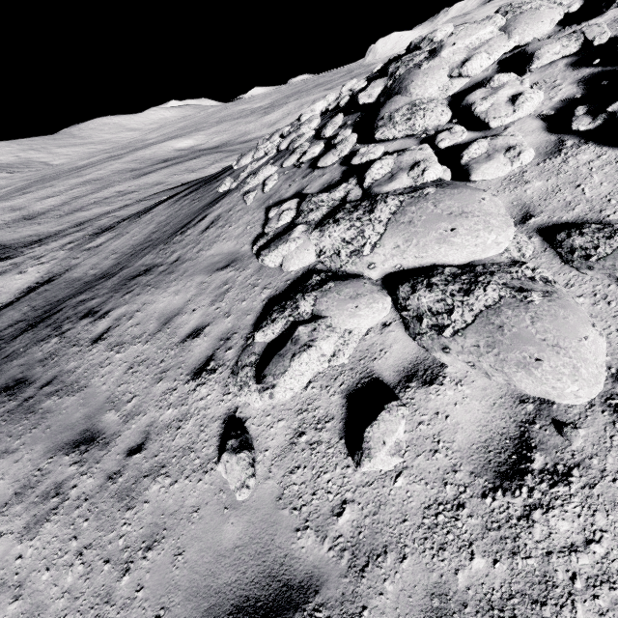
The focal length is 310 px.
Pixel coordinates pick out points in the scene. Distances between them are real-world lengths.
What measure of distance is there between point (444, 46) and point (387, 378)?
24.7 feet

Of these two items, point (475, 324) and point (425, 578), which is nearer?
point (425, 578)

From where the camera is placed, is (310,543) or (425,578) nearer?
(425,578)

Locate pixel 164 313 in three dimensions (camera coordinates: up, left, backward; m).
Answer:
(-0.10, 3.17, -6.78)

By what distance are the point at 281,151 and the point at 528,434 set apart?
461 inches

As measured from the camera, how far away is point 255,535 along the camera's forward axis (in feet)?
9.77

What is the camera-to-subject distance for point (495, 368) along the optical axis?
279 cm

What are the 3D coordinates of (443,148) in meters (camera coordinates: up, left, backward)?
(2.83, -2.37, -5.45)

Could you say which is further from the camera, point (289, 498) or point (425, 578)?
point (289, 498)

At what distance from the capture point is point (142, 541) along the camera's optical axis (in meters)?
3.39

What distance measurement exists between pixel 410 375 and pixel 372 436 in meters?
0.79

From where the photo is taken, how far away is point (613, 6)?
17.7 ft

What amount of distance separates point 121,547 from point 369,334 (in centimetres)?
370

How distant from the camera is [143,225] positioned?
16438mm

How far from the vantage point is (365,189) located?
5508 millimetres

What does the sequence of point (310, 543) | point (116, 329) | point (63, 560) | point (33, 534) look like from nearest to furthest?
point (310, 543)
point (63, 560)
point (33, 534)
point (116, 329)

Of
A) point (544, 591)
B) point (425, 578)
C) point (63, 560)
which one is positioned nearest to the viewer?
point (544, 591)

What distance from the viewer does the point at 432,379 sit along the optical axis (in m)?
3.16

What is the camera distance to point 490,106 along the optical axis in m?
5.11

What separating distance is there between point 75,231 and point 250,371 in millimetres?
37734

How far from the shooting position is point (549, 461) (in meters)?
2.39

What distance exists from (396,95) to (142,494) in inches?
351

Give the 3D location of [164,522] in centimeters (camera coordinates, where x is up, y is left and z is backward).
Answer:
(-238, 161, -344)
